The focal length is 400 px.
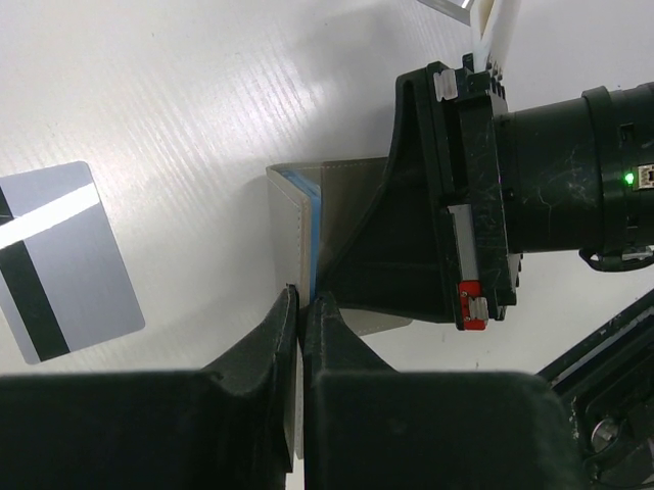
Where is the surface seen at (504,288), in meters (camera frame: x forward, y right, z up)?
(0.142, 0.062, -0.014)

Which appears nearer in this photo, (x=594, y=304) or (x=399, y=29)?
(x=399, y=29)

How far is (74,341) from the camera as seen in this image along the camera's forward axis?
0.625ft

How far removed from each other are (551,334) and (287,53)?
260 millimetres

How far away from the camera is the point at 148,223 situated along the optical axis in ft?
0.639

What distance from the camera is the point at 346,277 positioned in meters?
0.194

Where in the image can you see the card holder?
(290, 209)

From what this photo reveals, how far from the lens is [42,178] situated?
0.178 metres

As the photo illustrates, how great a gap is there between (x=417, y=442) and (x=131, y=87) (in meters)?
0.204

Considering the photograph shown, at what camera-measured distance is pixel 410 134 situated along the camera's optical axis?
6.14 inches

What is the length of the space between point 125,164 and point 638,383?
0.397m

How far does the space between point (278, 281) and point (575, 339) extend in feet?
0.780

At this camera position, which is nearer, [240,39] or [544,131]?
[544,131]

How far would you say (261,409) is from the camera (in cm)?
6.8

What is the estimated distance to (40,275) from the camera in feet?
0.599

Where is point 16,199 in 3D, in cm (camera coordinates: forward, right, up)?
(17.6, -13.9, 2.2)

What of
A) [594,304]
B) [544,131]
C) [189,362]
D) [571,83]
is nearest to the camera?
[544,131]

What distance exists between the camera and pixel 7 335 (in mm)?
181
